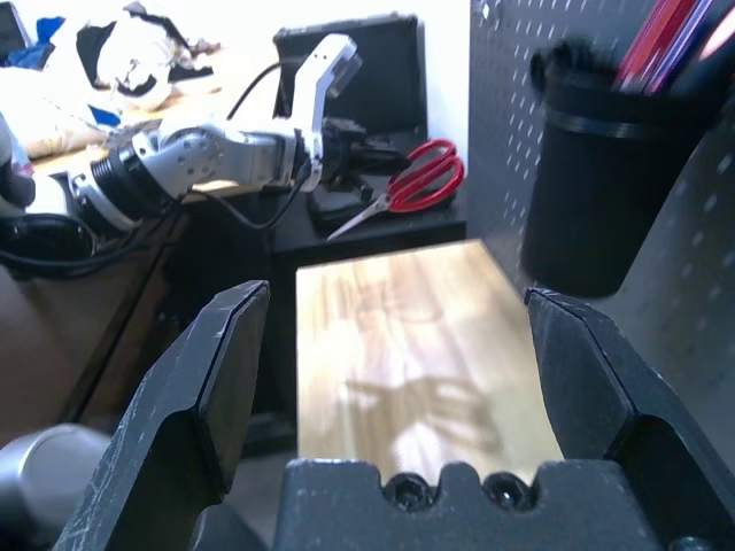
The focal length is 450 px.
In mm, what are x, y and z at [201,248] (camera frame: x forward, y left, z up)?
(914, 316, 56)

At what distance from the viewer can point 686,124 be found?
0.19m

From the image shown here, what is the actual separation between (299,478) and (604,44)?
0.39 m

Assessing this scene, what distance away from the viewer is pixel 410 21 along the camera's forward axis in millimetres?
1447

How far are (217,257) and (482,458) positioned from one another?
2.252 feet

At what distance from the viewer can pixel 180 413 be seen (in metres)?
0.08

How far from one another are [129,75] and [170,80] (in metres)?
0.14

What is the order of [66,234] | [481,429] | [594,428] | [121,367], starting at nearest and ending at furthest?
[594,428]
[66,234]
[481,429]
[121,367]

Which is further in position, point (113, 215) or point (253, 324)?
point (113, 215)

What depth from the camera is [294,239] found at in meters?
0.98

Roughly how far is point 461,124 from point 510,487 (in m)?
1.23

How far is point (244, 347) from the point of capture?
108 millimetres

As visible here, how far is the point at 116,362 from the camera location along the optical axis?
1.46 metres

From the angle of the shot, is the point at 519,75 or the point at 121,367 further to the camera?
the point at 121,367

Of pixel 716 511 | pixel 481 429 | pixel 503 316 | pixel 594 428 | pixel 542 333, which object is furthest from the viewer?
pixel 503 316

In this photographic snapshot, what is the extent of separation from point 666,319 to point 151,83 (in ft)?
4.34

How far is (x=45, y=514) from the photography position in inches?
14.00

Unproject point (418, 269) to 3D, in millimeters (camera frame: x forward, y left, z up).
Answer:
(658, -89, 10)

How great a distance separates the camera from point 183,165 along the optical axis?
0.35 m

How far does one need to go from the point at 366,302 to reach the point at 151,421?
52.7 cm

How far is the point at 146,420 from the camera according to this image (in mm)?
79

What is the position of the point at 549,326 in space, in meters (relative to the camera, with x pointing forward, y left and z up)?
(0.108, -0.047, -0.012)

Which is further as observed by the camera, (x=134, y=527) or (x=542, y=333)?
(x=542, y=333)
